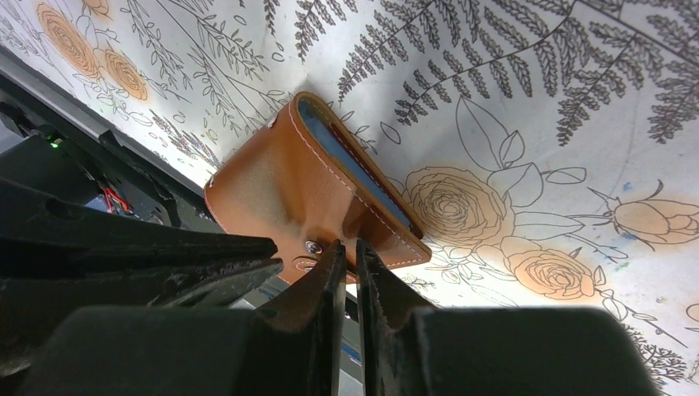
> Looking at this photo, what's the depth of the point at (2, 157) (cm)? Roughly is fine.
25
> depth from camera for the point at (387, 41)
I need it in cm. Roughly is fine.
10
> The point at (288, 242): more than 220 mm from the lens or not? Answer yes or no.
No.
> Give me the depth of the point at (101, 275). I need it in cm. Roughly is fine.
10
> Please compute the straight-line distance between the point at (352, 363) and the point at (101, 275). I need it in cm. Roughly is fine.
25
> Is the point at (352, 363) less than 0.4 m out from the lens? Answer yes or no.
Yes.
